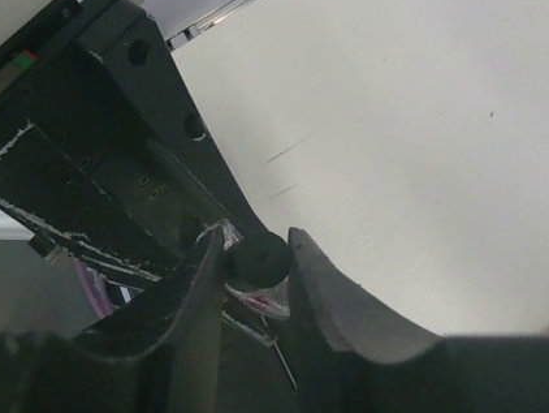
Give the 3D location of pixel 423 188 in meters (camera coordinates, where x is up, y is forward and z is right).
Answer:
(0.019, 0.516, 0.150)

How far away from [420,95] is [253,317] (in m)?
0.424

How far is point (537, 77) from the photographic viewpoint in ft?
1.703

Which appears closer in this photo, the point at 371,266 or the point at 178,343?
the point at 178,343

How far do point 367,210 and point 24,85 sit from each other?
0.423 meters

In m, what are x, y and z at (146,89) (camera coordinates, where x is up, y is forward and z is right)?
(0.036, 0.152, -0.039)

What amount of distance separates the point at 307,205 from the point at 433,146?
0.144 metres

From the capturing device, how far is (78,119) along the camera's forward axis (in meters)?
0.157

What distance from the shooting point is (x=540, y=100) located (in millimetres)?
511

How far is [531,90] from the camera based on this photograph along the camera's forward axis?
51.7cm

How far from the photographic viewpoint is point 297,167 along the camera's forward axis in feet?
1.830

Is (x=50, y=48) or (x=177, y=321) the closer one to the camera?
(x=177, y=321)

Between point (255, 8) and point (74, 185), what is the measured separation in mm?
547

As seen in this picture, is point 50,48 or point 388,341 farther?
point 50,48

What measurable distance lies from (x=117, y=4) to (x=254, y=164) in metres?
0.429

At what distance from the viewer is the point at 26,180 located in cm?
13.7

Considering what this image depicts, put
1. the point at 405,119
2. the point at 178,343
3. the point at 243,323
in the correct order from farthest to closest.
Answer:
1. the point at 405,119
2. the point at 243,323
3. the point at 178,343

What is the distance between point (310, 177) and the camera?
0.550 meters

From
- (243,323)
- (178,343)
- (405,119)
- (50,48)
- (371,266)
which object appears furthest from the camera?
(405,119)

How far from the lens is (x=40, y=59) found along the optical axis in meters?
0.138

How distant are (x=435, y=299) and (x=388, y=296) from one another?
0.043m

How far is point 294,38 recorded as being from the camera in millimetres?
607

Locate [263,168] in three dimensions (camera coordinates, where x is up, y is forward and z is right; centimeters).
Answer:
(4.3, 56.7, -1.3)
